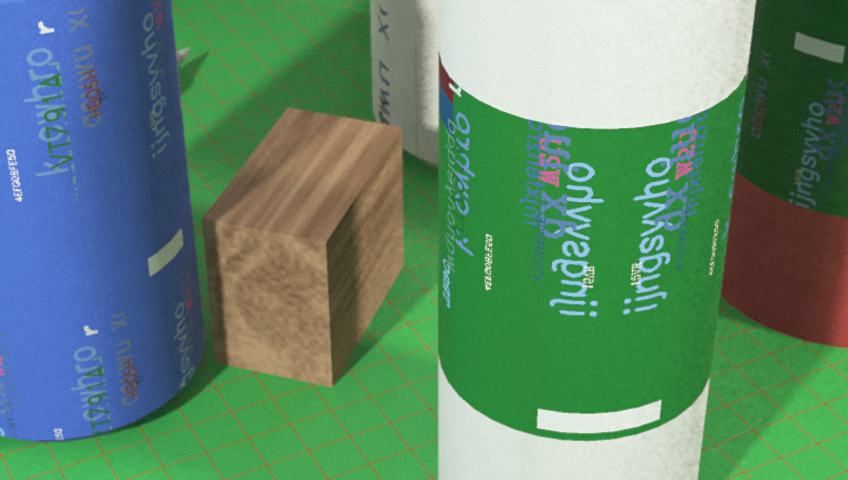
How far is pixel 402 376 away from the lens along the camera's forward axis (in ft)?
1.394

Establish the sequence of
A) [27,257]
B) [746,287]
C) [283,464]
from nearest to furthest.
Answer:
1. [27,257]
2. [283,464]
3. [746,287]

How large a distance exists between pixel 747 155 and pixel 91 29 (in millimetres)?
171

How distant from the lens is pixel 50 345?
1.249 ft

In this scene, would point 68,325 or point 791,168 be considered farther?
point 791,168

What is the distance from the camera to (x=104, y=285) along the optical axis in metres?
0.377

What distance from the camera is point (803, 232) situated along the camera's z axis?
41.9cm

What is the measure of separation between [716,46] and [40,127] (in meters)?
0.142

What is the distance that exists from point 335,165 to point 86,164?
0.082 m

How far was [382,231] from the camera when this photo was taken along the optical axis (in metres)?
0.439

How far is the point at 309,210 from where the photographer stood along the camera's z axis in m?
0.407

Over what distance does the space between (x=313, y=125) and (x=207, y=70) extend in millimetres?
126

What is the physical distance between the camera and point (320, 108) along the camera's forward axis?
1.756 ft

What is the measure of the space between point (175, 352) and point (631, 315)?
0.418 feet

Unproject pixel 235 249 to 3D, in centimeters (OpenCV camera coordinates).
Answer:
(-4.6, 0.2, 40.6)

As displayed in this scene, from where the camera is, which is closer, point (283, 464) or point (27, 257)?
point (27, 257)

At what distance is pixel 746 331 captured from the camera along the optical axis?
44.0cm

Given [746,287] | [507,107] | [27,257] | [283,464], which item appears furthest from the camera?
[746,287]

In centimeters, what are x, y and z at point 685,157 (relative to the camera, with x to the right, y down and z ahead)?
(4.9, -1.5, 31.0)

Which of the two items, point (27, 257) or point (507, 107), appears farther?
point (27, 257)

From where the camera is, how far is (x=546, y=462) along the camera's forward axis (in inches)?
13.77

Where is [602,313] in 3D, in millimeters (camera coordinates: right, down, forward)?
(35, 14, 326)

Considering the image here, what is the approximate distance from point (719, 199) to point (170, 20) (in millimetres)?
129
